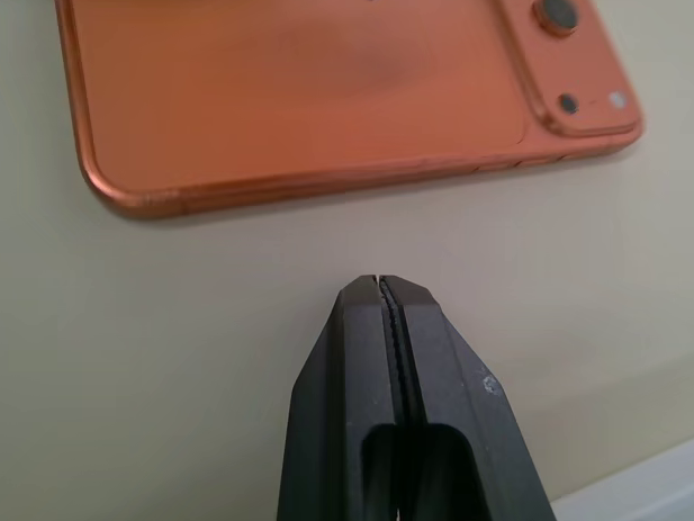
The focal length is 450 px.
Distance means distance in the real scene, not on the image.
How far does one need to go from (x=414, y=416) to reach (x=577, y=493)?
0.226 feet

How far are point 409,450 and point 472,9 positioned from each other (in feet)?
0.452

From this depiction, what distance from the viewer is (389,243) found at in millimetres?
110

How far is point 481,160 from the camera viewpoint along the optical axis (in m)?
0.125

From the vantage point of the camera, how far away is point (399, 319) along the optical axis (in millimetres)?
74

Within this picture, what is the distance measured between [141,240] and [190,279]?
13 mm

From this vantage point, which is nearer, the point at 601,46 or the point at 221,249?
the point at 221,249

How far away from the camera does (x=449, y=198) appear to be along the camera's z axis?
120 millimetres

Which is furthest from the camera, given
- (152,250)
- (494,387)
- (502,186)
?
(502,186)

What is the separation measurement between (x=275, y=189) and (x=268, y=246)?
0.014 meters

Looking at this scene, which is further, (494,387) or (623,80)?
(623,80)

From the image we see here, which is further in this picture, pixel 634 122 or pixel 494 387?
pixel 634 122

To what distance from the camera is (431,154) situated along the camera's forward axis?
0.118 metres

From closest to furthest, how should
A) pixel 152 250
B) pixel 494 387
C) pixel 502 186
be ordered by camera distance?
1. pixel 494 387
2. pixel 152 250
3. pixel 502 186

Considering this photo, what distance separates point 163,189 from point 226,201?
0.014 m

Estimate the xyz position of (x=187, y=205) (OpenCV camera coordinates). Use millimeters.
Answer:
(-36, -12, 98)

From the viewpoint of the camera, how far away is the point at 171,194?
9.6 centimetres

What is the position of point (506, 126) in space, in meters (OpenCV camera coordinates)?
(0.047, -0.039, 0.131)

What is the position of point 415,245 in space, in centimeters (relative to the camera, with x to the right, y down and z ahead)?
(1.7, -0.4, 11.3)

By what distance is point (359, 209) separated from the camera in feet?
0.359

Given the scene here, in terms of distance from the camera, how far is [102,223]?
0.090 metres

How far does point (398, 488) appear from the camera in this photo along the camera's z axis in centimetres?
6.2

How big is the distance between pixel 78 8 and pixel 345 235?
77 mm
